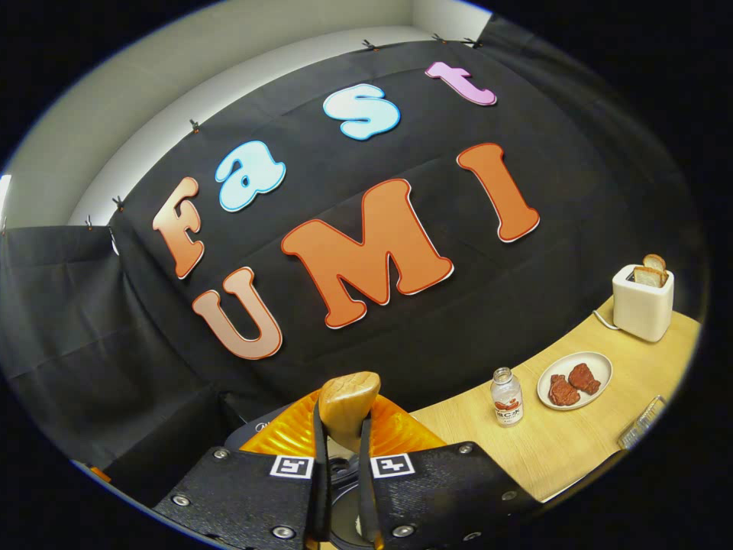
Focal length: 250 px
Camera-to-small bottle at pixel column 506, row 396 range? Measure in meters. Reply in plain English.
About 0.362 meters.
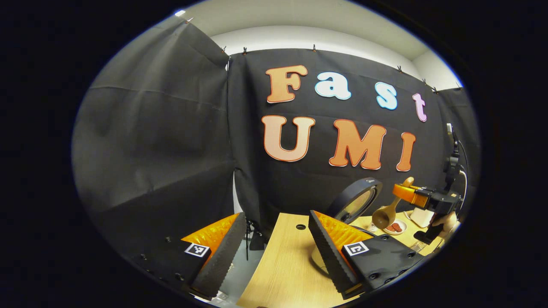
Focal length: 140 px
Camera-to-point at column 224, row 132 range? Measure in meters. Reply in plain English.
About 0.841 meters.
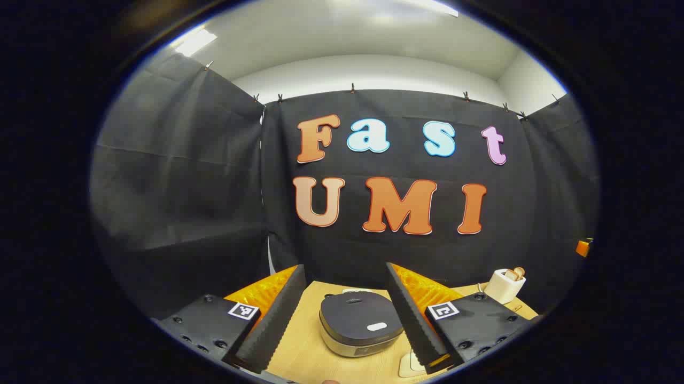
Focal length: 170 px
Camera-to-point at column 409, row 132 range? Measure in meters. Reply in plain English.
About 0.828 meters.
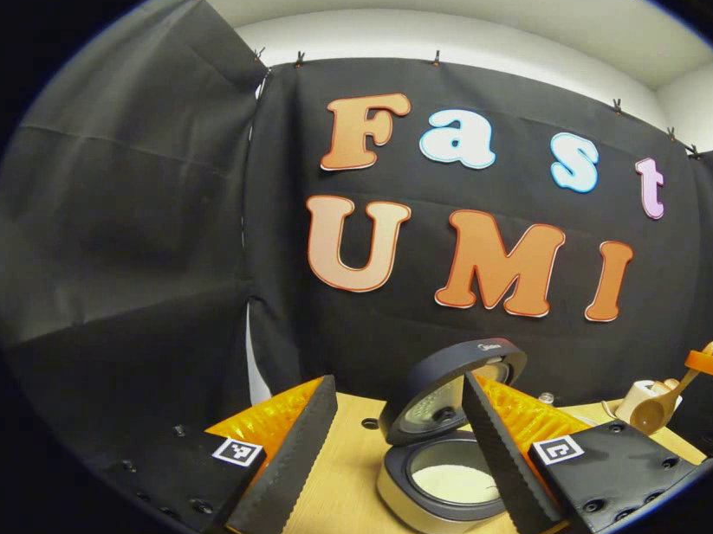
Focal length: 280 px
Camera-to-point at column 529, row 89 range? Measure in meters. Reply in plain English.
About 0.630 meters.
